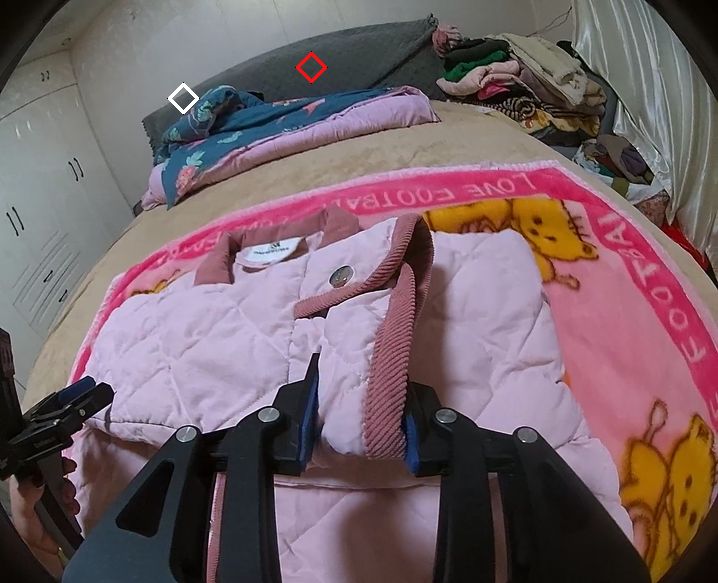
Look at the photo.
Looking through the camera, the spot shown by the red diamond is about 1.259 m away.
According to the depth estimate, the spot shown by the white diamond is 1.305 m from the camera.
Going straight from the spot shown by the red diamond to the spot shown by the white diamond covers 0.971 m.
